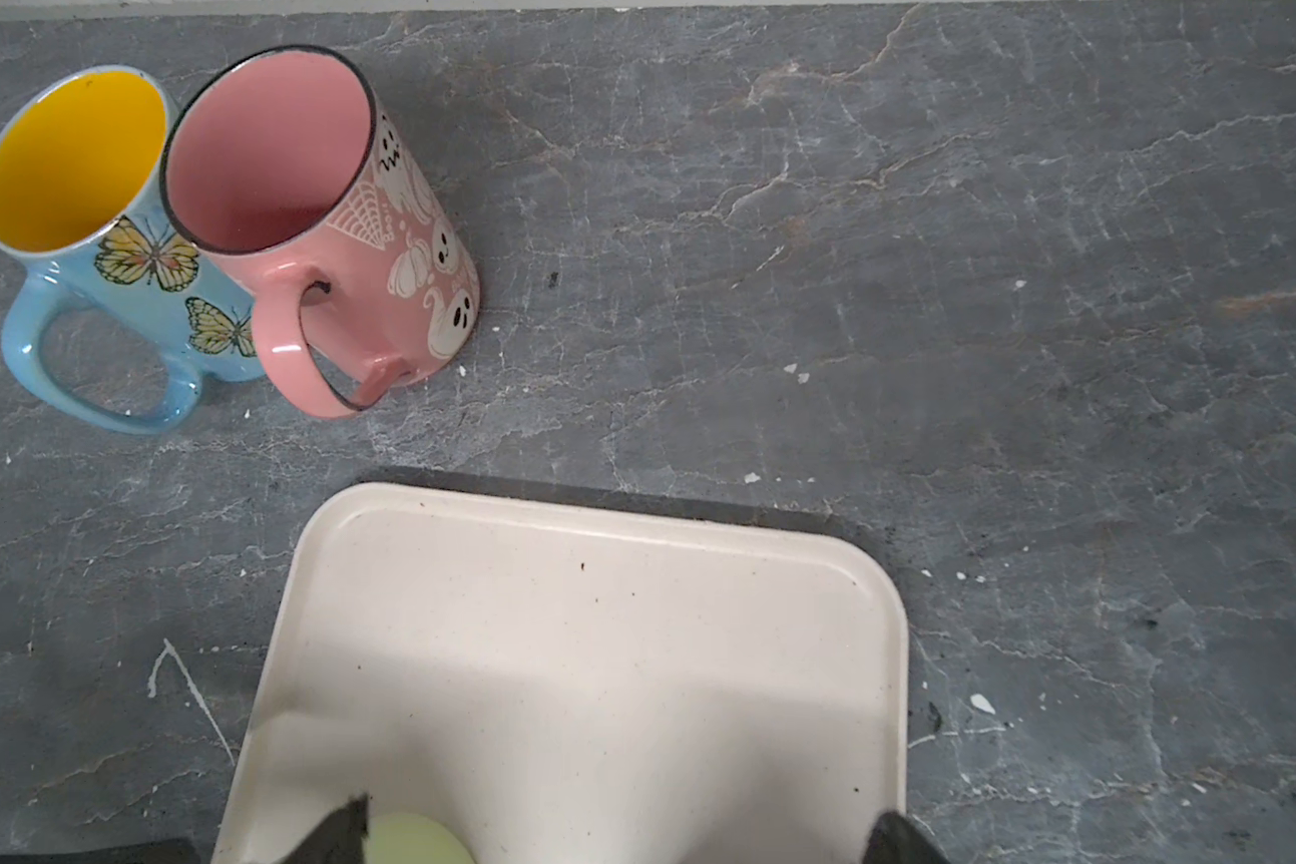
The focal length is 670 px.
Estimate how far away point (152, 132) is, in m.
0.29
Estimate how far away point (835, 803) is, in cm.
26.0
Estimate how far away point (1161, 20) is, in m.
0.34
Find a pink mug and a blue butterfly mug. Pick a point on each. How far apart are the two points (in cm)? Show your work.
Pink mug: pixel (281, 127), depth ≈ 27.8 cm
Blue butterfly mug: pixel (73, 216), depth ≈ 30.0 cm
Difference across the image ≈ 10.7 cm
Depth difference = 30.0 - 27.8 = 2.2 cm
Distance = sqrt(difference across the image^2 + depth difference^2) = sqrt(10.7^2 + 2.2^2) = 10.9 cm
